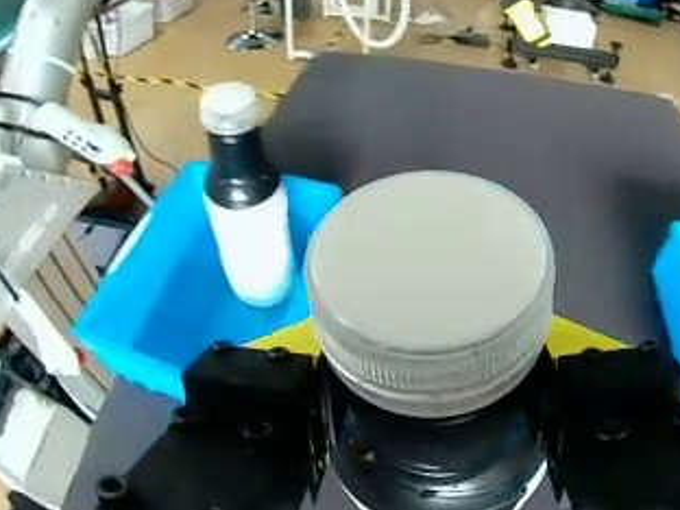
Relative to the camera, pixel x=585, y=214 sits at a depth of 485 millimeters.
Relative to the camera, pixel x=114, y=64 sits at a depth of 2461 millimeters.
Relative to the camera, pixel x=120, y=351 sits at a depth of 314 millimeters.
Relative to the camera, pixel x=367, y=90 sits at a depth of 680 millimeters.
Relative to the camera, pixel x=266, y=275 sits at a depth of 392 millimeters.
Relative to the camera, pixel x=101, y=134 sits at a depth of 573 millimeters.
